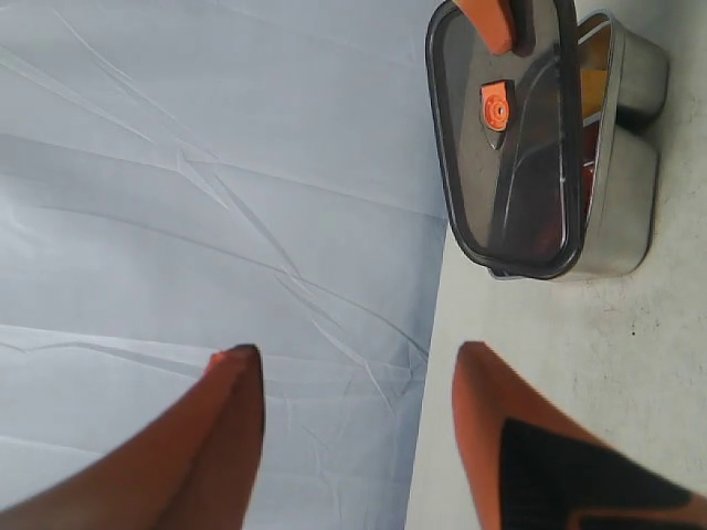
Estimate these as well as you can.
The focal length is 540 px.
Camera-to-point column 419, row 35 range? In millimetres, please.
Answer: 900 millimeters.
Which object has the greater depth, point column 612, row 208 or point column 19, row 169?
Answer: Point column 19, row 169.
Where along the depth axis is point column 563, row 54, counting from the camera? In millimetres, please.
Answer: 355 millimeters.
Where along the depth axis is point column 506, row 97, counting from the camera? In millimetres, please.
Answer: 393 millimeters.
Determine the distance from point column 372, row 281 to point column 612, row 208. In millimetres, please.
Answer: 456 millimeters.
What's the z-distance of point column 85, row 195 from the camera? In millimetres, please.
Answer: 722 millimeters.
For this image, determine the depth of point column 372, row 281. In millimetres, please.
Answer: 813 millimeters.
